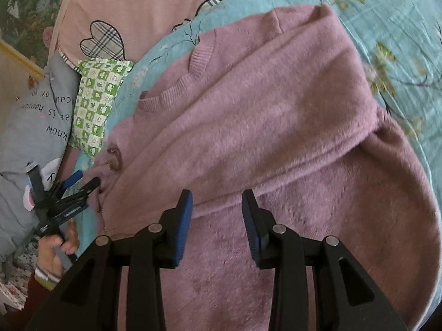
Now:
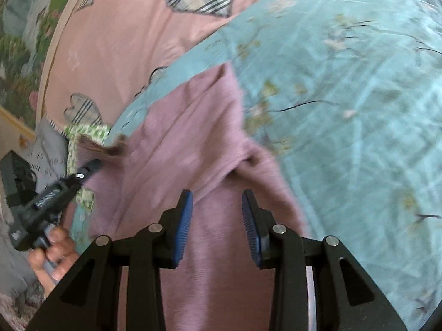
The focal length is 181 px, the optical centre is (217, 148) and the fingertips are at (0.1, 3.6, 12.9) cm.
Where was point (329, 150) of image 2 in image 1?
out of view
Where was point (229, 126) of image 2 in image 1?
[353, 77]
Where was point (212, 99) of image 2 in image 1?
[314, 38]
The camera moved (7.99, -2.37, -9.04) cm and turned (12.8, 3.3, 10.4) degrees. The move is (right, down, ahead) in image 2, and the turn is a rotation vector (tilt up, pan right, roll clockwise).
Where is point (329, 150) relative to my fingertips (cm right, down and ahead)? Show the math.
In image 1: out of view, so can't triangulate
Depth ≈ 14.0 cm
Right of the camera ≈ 10.1 cm
Down from the camera ≈ 0.2 cm
From the fingertips = (right, down, depth) − fingertips = (10.1, 0.2, 14.0) − (0.1, 3.6, 12.9) = (10.0, -3.4, 1.1) cm
Between the fingers? no
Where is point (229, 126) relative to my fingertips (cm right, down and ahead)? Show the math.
In image 1: (353, 77)
Lens distortion: too large to triangulate
Depth ≈ 21.7 cm
Right of the camera = (x − centre x) × depth / focal length = (229 − 217) × 21.7 / 181 = 1.4 cm
Down from the camera = (y − centre y) × depth / focal length = (126 − 148) × 21.7 / 181 = -2.6 cm
From the fingertips = (right, down, depth) − fingertips = (1.4, -2.6, 21.7) − (0.1, 3.6, 12.9) = (1.3, -6.2, 8.8) cm
Between the fingers? no
